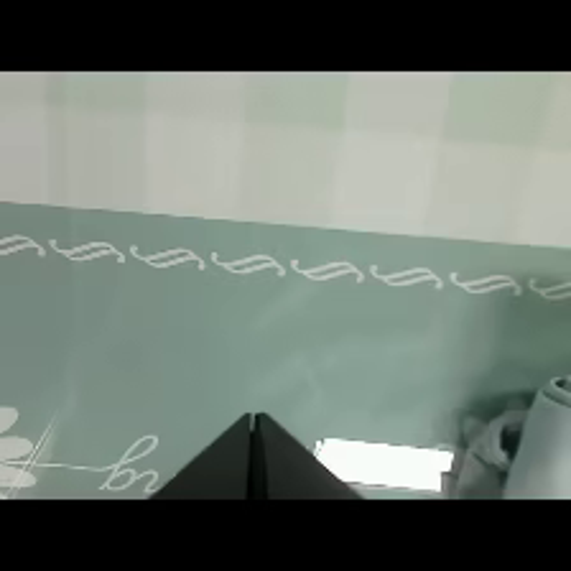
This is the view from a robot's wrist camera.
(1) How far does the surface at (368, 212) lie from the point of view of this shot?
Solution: 26.7cm
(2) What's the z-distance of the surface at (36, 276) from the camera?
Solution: 28.0cm
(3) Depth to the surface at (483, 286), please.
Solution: 28.4cm
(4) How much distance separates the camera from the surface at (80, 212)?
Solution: 26.7cm
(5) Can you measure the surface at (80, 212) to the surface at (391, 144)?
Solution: 14.2cm
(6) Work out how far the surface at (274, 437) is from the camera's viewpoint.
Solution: 17.0cm
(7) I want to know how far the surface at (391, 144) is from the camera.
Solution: 25.4cm
